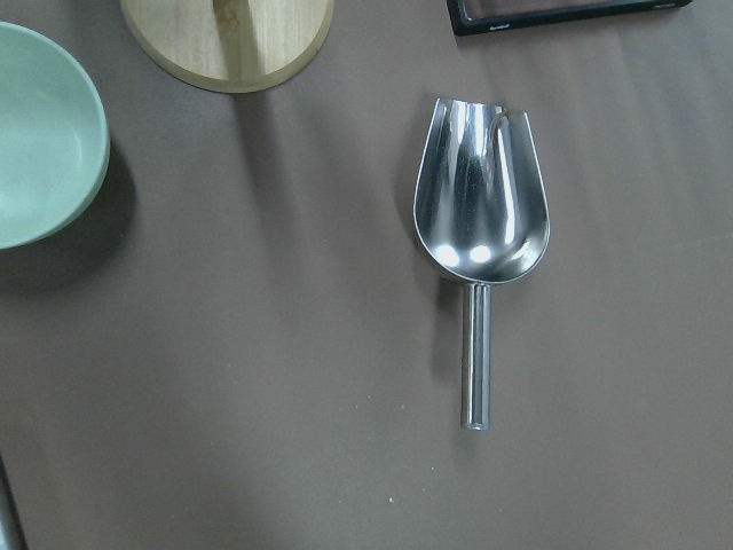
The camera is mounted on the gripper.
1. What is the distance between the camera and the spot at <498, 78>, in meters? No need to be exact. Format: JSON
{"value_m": 0.41}
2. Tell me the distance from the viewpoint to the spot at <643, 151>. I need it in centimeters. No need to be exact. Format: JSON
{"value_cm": 43}
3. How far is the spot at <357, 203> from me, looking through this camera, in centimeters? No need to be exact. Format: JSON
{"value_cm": 39}
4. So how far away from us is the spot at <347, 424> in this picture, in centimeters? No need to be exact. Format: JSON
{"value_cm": 38}
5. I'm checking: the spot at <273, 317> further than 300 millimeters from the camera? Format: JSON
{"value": true}
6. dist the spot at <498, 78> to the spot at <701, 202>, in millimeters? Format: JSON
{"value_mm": 196}
